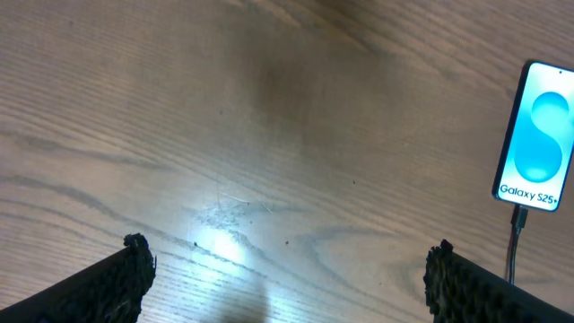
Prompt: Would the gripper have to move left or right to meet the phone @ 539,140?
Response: Right

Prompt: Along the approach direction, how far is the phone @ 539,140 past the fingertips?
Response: 0.23 meters

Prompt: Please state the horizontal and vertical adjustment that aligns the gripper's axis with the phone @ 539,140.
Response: Right 0.28 meters, then down 0.05 meters

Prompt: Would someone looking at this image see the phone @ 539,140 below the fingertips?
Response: No

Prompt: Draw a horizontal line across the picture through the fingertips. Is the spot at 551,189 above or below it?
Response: Above

